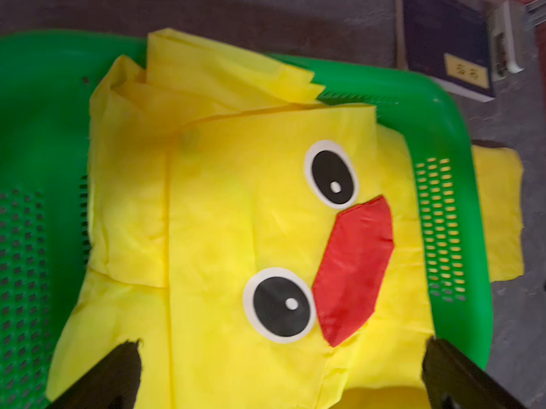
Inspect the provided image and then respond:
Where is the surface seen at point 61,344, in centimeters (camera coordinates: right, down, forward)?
(-11.9, 7.3, 17.6)

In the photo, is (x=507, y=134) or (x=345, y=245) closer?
(x=345, y=245)

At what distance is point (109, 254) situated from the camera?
0.175 m

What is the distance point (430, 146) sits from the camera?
0.291 m

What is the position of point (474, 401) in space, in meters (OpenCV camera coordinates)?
(0.049, 0.044, 0.072)

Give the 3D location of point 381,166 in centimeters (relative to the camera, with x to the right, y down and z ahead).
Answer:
(10.1, -3.4, 27.3)

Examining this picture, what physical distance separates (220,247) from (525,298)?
20.40 inches

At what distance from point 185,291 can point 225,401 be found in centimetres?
7.2

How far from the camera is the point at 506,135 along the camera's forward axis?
46.3 cm

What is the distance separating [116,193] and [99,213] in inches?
0.60

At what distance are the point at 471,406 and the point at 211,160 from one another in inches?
6.33

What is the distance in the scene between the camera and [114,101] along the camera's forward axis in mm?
158

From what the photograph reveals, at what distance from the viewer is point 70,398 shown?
0.074 m

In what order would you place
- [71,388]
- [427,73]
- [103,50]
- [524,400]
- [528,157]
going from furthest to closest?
[528,157]
[524,400]
[427,73]
[103,50]
[71,388]

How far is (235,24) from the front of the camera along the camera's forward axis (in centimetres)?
28.8

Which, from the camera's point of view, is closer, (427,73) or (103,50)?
(103,50)

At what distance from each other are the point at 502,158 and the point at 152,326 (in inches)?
19.60

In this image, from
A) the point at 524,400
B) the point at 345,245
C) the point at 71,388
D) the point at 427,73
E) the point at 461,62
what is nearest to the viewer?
the point at 71,388

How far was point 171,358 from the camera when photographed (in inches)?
7.28

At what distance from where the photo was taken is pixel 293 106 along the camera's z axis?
22.2 cm

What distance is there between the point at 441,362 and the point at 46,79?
0.698 feet

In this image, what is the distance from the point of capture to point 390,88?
246 millimetres

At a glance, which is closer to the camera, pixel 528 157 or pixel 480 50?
pixel 480 50
